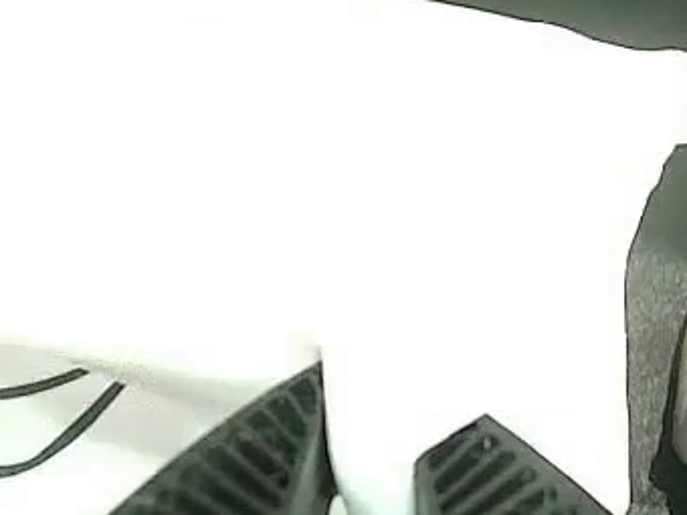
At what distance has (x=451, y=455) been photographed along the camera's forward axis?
0.113m

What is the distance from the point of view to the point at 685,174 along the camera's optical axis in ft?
0.754

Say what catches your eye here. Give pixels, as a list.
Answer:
- white shirt (215, 168)

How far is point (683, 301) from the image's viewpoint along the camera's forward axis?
23.4 cm

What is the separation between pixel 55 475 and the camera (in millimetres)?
211

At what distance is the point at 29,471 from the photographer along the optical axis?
0.696 ft

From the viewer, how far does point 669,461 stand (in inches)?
9.28

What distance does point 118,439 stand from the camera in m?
0.210

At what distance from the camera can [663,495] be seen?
0.775 feet

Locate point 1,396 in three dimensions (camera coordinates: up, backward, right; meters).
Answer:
(-0.031, -0.213, -0.077)

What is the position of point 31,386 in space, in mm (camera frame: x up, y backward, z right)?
(-29, -212, -70)
